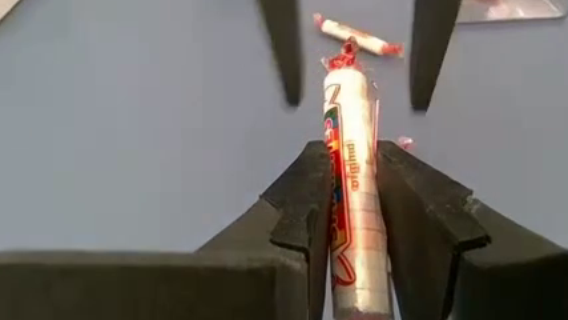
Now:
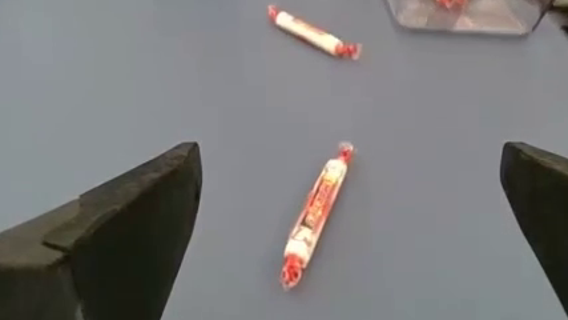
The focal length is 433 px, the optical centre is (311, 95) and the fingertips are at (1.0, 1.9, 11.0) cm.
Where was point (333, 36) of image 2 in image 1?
[377, 38]
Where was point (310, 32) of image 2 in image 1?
[355, 36]
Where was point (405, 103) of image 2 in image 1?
[454, 94]
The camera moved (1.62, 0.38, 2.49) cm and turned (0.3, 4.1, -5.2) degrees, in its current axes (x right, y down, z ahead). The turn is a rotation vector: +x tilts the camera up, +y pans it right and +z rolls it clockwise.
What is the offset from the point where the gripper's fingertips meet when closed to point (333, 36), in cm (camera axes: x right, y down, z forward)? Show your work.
In image 1: (377, 38)
Lens distortion: small
Without the rotation = (377, 38) rotated by (-0.3, -4.1, 5.2) degrees = (350, 46)
Shift in x = 350 - 333 = 17 px
Pixels from centre = 350 - 311 = 39 px
Depth = (focal length * move right - pixels from centre * move ahead) / shift = (433 * 1.62 - 39 * 2.49) / 17 = (701.46 - 97.11) / 17 = 604.35 / 17 = 35.6 cm
Right of the camera = (x - centre x) * depth / focal length = (333 - 311) * 35.6 / 433 = 1.8 cm
Down from the camera = (y - centre y) * depth / focal length = (36 - 95) * 35.6 / 433 = -4.9 cm
From the fingertips = (right, down, depth) - fingertips = (1.8, -4.9, 35.6) - (1.0, 1.9, 11.0) = (0.8, -6.8, 24.6) cm
Between the fingers? no
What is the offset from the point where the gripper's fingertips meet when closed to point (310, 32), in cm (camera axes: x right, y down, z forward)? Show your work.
In image 1: (355, 36)
Lens distortion: small
Without the rotation = (355, 36) rotated by (-0.3, -4.1, 5.2) degrees = (329, 41)
Shift in x = 329 - 310 = 19 px
Pixels from centre = 329 - 311 = 18 px
Depth = (focal length * move right - pixels from centre * move ahead) / shift = (433 * 1.62 - 18 * 2.49) / 19 = (701.46 - 44.82) / 19 = 656.64 / 19 = 34.6 cm
Right of the camera = (x - centre x) * depth / focal length = (310 - 311) * 34.6 / 433 = -0.1 cm
Down from the camera = (y - centre y) * depth / focal length = (32 - 95) * 34.6 / 433 = -5.0 cm
From the fingertips = (right, down, depth) - fingertips = (-0.1, -5.0, 34.6) - (1.0, 1.9, 11.0) = (-1.1, -6.9, 23.6) cm
Between the fingers? no
